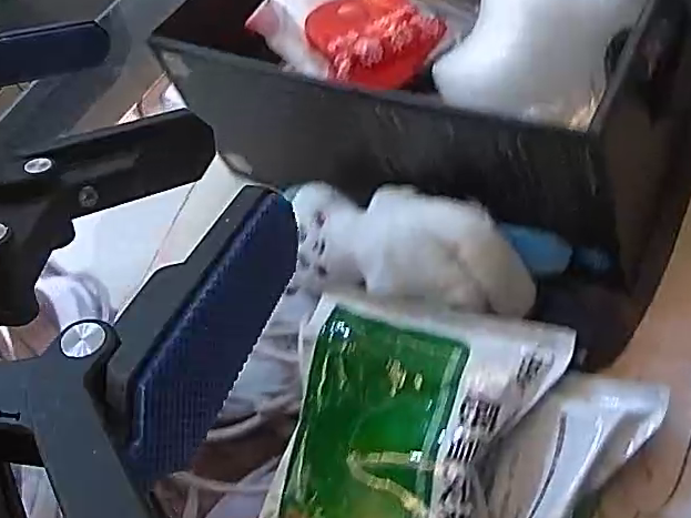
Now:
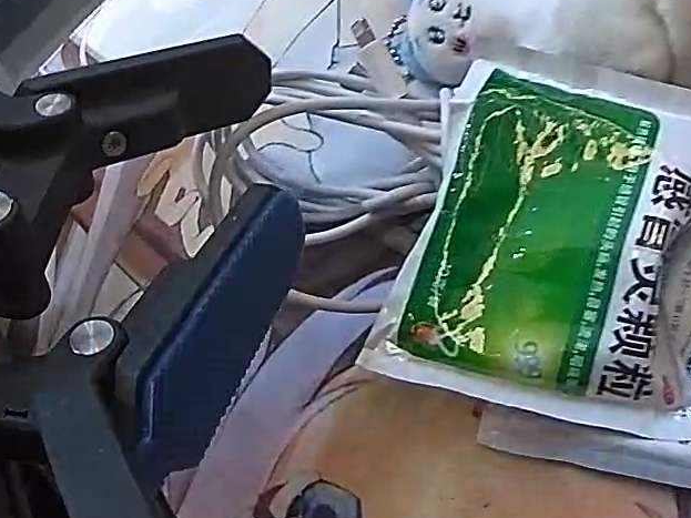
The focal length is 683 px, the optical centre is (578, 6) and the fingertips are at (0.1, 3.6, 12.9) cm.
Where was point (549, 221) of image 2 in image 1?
[383, 435]
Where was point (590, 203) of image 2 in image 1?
[412, 421]
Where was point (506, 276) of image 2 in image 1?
[356, 474]
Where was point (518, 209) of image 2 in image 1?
[361, 423]
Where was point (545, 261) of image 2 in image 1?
[380, 466]
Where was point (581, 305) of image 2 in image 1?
[413, 500]
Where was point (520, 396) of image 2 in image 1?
out of view
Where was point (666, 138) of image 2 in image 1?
[474, 364]
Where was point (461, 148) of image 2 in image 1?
[311, 375]
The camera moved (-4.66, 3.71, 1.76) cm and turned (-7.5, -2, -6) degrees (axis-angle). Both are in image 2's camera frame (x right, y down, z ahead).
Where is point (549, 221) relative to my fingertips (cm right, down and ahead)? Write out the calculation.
Match in image 1: (383, 435)
Lens distortion: too large to triangulate
Estimated depth ≈ 13.3 cm
Right of the camera = (x − centre x) × depth ÷ focal length = (549 − 578) × 13.3 ÷ 683 = -0.6 cm
Down from the camera = (y − centre y) × depth ÷ focal length = (221 − 6) × 13.3 ÷ 683 = 4.2 cm
From the fingertips = (right, down, depth) − fingertips = (-0.6, 4.2, 13.3) − (0.1, 3.6, 12.9) = (-0.7, 0.6, 0.4) cm
Between the fingers? yes
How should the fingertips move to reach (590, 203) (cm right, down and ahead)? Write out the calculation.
Match in image 1: (412, 421)
Lens distortion: too large to triangulate
Estimated depth ≈ 13.4 cm
Right of the camera = (x − centre x) × depth ÷ focal length = (590 − 578) × 13.4 ÷ 683 = 0.2 cm
Down from the camera = (y − centre y) × depth ÷ focal length = (203 − 6) × 13.4 ÷ 683 = 3.9 cm
From the fingertips = (right, down, depth) − fingertips = (0.2, 3.9, 13.4) − (0.1, 3.6, 12.9) = (0.1, 0.3, 0.5) cm
Between the fingers? yes
